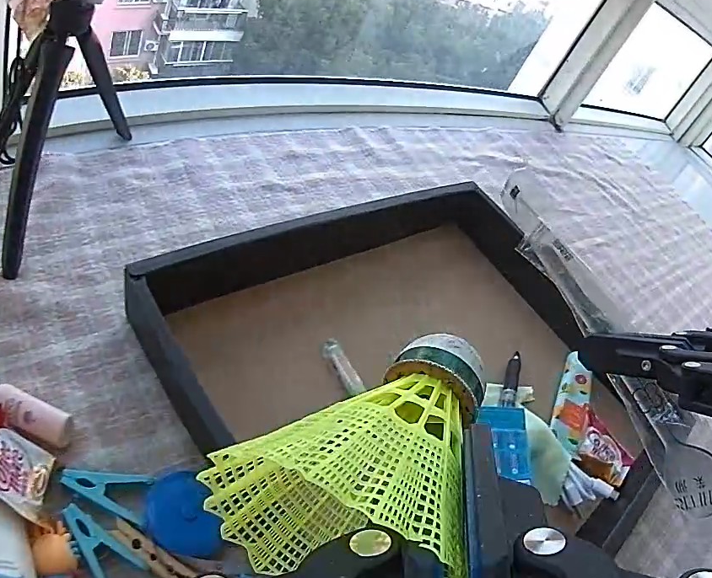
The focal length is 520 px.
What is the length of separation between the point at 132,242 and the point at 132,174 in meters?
0.082

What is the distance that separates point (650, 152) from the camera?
1.037m

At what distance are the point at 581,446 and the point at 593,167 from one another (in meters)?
0.604

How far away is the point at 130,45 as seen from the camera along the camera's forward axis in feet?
1.419

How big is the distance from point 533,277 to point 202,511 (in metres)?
0.361

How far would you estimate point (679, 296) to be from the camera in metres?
0.623

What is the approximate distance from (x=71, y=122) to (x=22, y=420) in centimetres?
29.4

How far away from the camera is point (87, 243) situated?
1.173ft

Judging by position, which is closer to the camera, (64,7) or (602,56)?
(64,7)

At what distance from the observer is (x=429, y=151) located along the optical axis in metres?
0.621

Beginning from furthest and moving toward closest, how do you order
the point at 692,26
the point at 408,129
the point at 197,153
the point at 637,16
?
the point at 692,26 > the point at 637,16 > the point at 408,129 > the point at 197,153

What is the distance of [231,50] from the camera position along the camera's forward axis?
50.5 centimetres

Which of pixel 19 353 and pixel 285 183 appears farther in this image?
pixel 285 183

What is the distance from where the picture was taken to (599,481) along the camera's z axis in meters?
0.333

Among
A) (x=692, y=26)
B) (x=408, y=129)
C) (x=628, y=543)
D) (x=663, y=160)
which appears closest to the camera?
(x=628, y=543)

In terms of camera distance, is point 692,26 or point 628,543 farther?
point 692,26

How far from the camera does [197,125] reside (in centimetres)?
49.6

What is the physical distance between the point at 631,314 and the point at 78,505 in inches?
22.43

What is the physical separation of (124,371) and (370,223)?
229mm

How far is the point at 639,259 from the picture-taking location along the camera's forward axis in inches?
25.35

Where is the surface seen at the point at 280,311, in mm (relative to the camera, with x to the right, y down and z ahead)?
(-55, 16, 377)

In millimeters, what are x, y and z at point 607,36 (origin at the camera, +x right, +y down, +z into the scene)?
(407, -439, 730)

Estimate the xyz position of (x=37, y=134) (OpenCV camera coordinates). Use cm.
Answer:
(-21.9, -10.1, 29.0)
